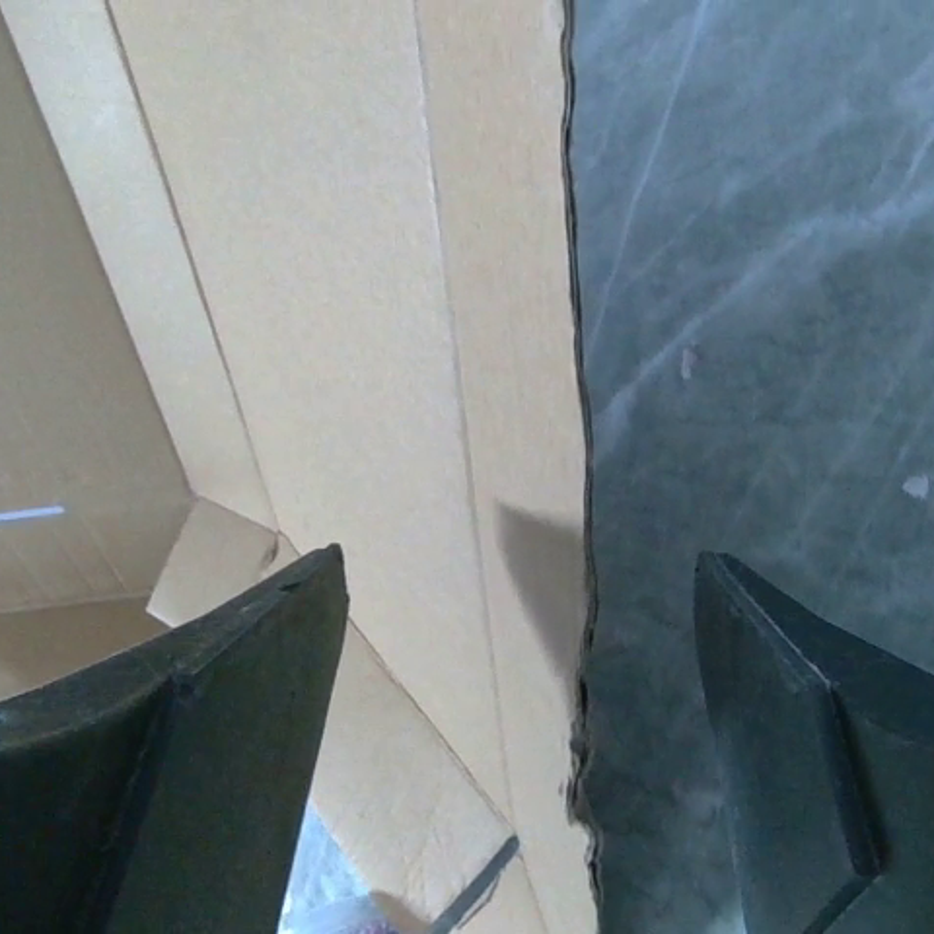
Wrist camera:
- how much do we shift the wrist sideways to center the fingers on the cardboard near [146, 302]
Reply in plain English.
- The horizontal offset in the image from the tool tip to the cardboard near [146, 302] is 6 in to the left.
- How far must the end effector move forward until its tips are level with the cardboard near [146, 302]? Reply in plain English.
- The cardboard near [146, 302] lies ahead of the gripper tips, along the gripper axis, by 7 in.
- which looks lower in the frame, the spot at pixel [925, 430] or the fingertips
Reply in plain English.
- The fingertips are lower in the frame.
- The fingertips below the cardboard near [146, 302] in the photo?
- Yes.
